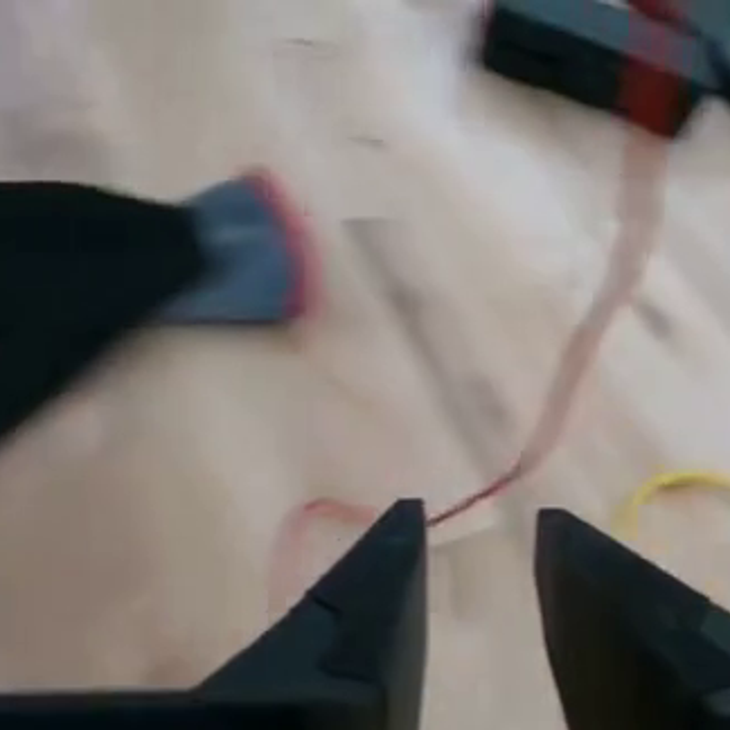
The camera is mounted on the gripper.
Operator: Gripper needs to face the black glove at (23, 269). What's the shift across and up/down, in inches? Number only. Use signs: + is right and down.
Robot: (-5.9, -0.5)
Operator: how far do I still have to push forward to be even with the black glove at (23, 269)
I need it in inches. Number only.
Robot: 6.4
